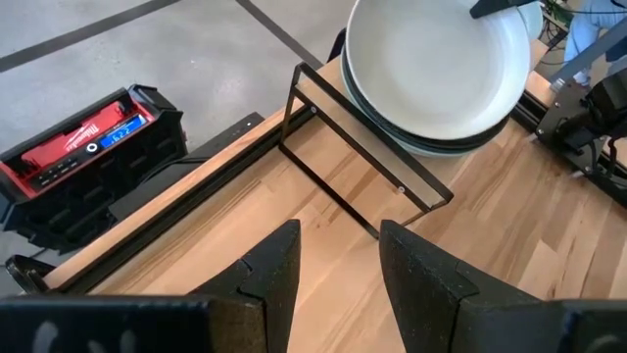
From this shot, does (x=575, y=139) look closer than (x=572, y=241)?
No

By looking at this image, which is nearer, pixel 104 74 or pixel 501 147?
pixel 501 147

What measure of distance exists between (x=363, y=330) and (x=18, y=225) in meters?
0.929

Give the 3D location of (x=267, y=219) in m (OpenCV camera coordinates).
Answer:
(-0.065, 0.054, 0.436)

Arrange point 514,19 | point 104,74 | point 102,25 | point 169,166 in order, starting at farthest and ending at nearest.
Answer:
1. point 102,25
2. point 104,74
3. point 169,166
4. point 514,19

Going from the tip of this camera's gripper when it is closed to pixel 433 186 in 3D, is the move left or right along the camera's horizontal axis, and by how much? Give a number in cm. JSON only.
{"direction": "right", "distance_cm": 10.1}

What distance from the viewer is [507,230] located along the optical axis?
51.9 centimetres

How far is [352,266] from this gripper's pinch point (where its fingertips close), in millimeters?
341

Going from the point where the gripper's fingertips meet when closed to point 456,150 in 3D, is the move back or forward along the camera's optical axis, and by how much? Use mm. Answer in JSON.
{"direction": "forward", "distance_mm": 214}

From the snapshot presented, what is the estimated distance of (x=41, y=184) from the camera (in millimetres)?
816

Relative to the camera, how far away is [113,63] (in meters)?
1.486

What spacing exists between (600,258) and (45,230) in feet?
4.291

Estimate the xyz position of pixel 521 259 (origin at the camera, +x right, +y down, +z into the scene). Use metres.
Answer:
(0.328, 0.127, 0.500)

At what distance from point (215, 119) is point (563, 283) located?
137.4 centimetres

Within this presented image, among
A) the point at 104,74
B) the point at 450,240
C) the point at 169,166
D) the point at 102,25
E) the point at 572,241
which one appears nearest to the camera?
the point at 450,240

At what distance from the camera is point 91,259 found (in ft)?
1.163

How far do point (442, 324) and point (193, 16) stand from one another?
2.023m

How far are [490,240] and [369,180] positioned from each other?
0.706 feet

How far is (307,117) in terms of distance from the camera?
51.4cm

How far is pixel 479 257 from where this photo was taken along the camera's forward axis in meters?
0.484

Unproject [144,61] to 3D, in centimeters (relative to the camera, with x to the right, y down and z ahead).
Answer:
(-83.1, -57.3, 152.7)

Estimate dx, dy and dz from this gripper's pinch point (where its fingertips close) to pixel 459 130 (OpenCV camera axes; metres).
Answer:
(0.143, -0.070, 0.225)

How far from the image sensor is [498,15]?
35.6 cm

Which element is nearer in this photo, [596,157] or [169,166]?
[596,157]

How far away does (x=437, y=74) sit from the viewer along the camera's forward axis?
36.8 cm

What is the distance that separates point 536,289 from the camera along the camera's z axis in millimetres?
483

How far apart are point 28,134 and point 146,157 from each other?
0.636 meters
